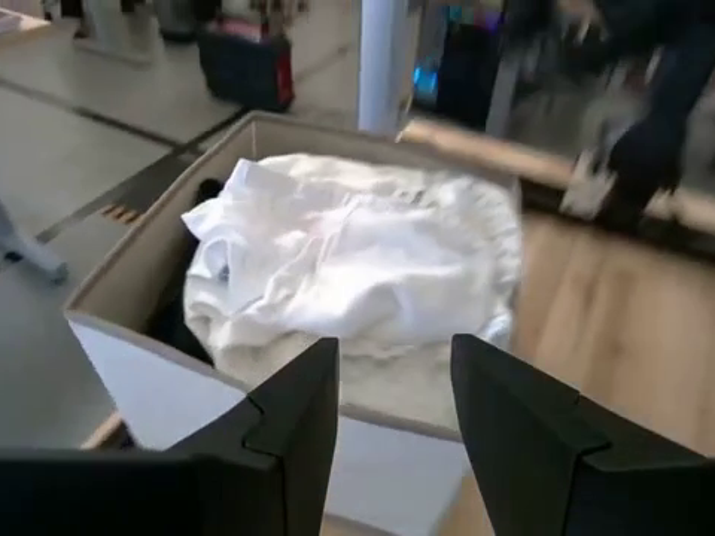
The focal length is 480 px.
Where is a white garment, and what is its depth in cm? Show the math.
Position in the image: (358, 252)
Edges: (195, 259), (508, 308)
Apparent size = sqrt((508 - 195)^2 + (308 - 259)^2) = 317 px
True size: about 23.5 cm
Depth = focal length * true size / apparent size = 480 * 23.5 / 317 = 35.6 cm
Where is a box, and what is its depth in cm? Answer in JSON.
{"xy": [399, 462], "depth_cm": 31.9}
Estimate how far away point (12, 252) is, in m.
1.881
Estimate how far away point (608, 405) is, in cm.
52.6
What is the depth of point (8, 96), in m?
2.865
